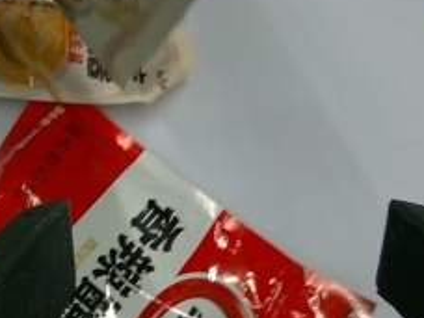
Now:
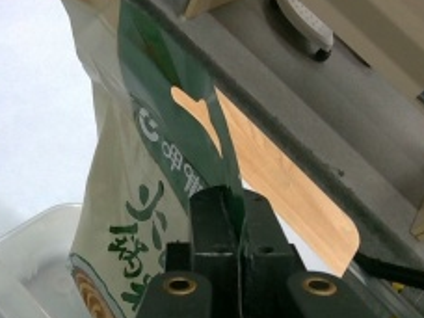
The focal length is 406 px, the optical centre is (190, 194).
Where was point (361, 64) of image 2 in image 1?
out of view
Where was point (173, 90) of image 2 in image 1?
out of view
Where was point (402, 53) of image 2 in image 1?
out of view
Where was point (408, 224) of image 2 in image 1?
out of view
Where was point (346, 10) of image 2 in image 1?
out of view
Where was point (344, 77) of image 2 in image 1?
out of view
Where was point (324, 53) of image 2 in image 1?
out of view
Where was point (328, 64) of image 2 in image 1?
out of view
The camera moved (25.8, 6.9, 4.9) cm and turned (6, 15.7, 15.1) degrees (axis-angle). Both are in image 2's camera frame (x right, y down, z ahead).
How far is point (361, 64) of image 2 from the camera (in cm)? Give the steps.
In image 1: out of view, so can't triangulate
Depth by eye ~ 189.0 cm
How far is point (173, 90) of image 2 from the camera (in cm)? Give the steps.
In image 1: out of view, so can't triangulate
Depth by eye ~ 11.0 cm
